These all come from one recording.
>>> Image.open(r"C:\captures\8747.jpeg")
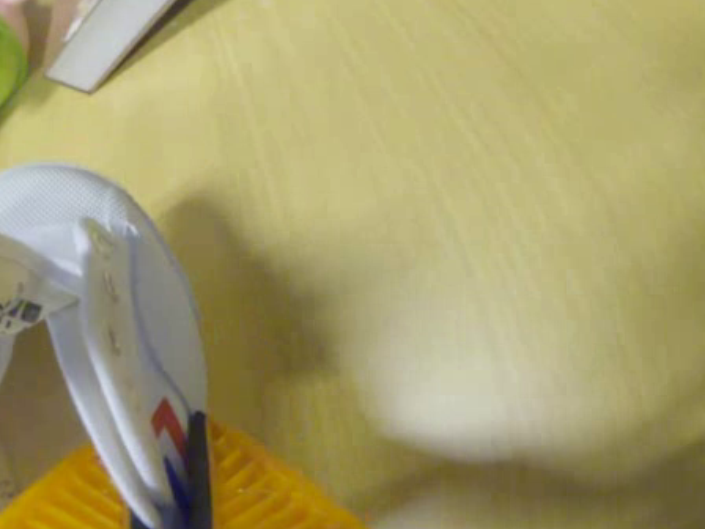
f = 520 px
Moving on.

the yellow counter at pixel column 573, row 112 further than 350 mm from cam No
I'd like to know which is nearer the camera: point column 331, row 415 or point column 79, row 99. Point column 331, row 415
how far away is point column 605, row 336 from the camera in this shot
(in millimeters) 150 mm
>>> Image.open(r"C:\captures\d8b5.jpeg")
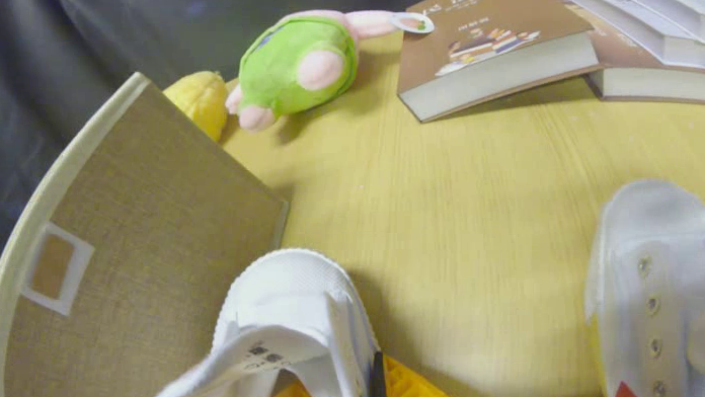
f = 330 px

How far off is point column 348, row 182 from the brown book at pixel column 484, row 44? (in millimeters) 172 mm
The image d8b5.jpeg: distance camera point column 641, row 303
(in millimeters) 86 mm
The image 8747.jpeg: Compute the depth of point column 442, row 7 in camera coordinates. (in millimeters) 202 mm
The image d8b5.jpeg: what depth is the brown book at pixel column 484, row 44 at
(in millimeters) 222 mm
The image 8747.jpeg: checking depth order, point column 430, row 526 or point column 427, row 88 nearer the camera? Point column 430, row 526
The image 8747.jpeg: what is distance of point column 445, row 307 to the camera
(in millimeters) 174 mm
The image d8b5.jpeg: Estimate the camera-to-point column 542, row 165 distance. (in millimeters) 197 mm
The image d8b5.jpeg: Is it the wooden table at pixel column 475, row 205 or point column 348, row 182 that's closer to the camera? The wooden table at pixel column 475, row 205
